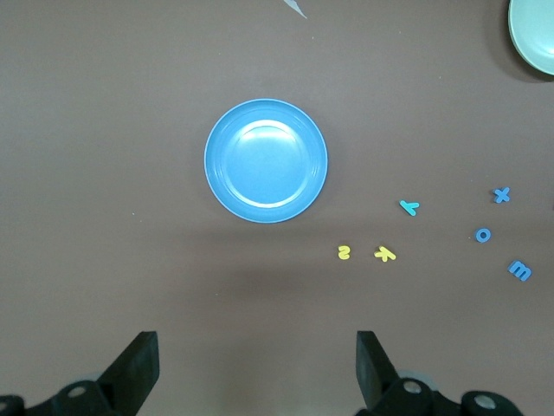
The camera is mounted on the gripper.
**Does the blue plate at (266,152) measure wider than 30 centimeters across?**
Nope.

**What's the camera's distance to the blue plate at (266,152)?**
551 millimeters.

